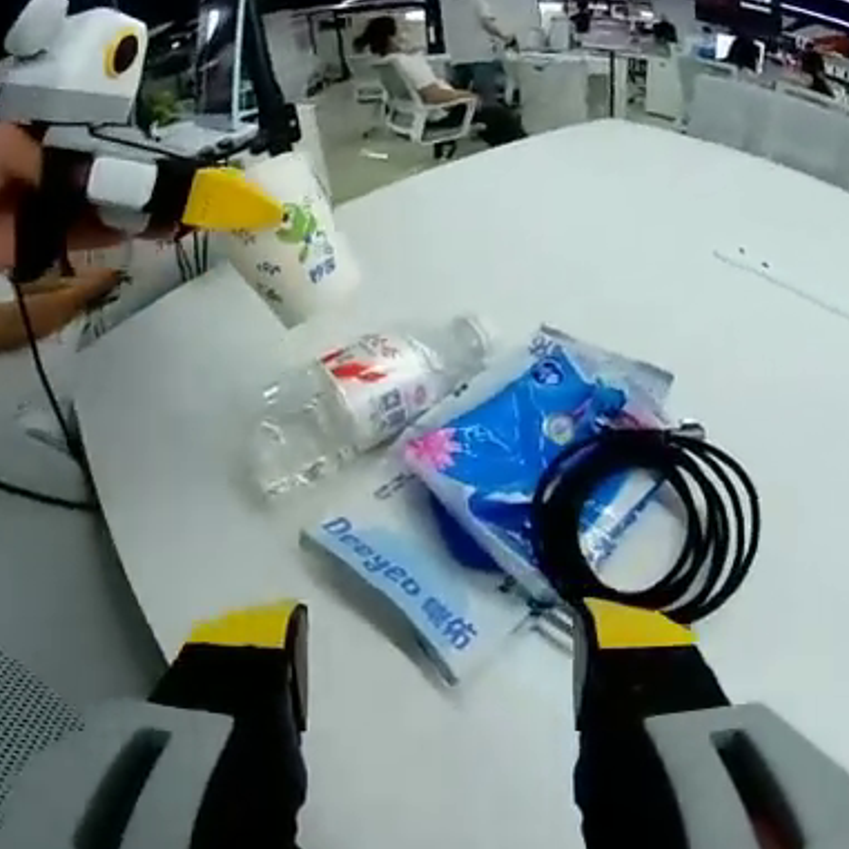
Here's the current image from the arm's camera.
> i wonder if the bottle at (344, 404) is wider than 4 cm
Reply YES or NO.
YES
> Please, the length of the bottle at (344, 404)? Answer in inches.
6.5 in
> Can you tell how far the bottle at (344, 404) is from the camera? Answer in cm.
24.8 cm
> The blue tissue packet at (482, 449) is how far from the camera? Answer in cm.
25.0 cm
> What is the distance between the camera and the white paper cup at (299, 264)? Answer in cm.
21.9 cm
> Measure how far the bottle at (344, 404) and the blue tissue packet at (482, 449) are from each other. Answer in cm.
7.7 cm
